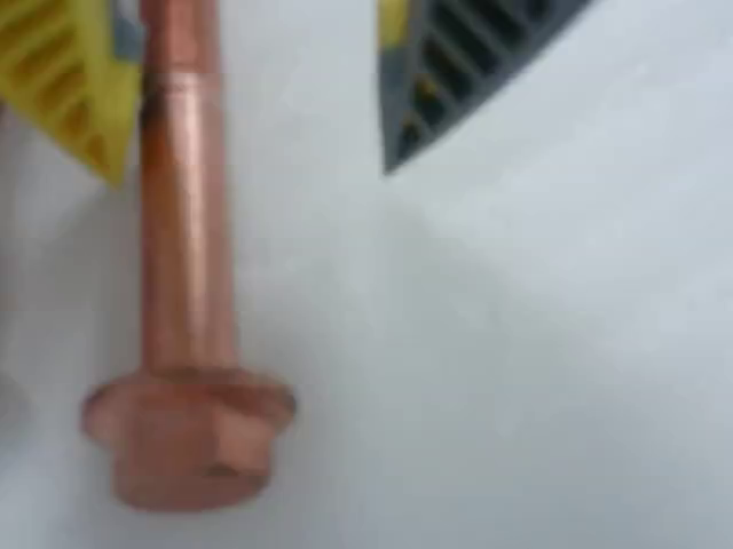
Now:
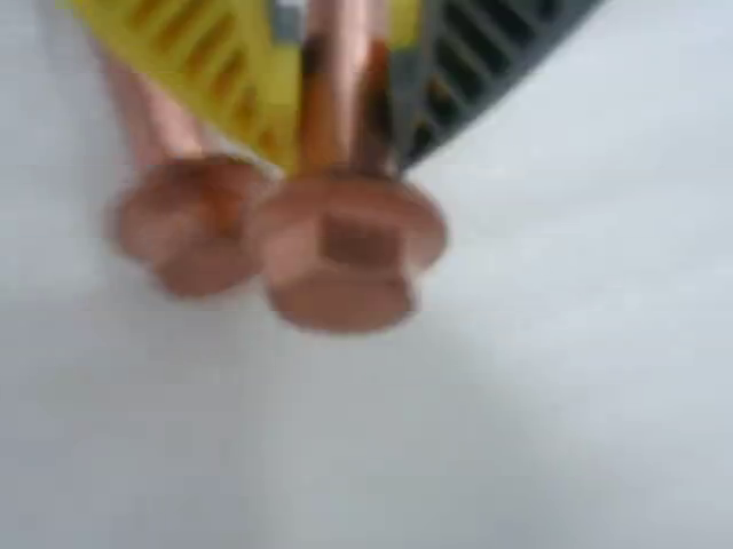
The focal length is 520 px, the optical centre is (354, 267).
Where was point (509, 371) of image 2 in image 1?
[438, 374]
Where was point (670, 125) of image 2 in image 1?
[558, 95]
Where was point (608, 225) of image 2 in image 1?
[512, 211]
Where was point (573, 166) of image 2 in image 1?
[462, 154]
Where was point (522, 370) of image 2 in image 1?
[452, 371]
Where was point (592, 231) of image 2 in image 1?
[496, 220]
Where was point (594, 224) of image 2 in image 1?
[497, 212]
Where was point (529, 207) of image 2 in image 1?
[425, 203]
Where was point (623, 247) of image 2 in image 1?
[532, 232]
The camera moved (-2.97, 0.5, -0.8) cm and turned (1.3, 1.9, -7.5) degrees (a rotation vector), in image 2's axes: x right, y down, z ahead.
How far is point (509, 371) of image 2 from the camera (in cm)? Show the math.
Same point in image 1: (438, 374)
Lens distortion: small
Corrected for the turn = (438, 374) rotated by (-1.3, -1.9, 7.5) degrees = (405, 395)
Shift in x = 405 - 509 = -104 px
Pixels from centre = 405 - 354 = 51 px
Depth = (focal length · move right - pixels from centre · move ahead) / shift = (520 · (-2.97) - 51 · (-0.8)) / (-104) = (-1544.4 - (-40.8)) / (-104) = -1503.6 / (-104) = 14.5 cm
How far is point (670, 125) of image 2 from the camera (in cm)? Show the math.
Same point in image 1: (558, 95)
Lens distortion: small
Corrected for the turn = (558, 95) rotated by (-1.3, -1.9, 7.5) degrees = (557, 136)
Shift in x = 557 - 670 = -113 px
Pixels from centre = 557 - 354 = 203 px
Depth = (focal length · move right - pixels from centre · move ahead) / shift = (520 · (-2.97) - 203 · (-0.8)) / (-113) = (-1544.4 - (-162.4)) / (-113) = -1382 / (-113) = 12.2 cm
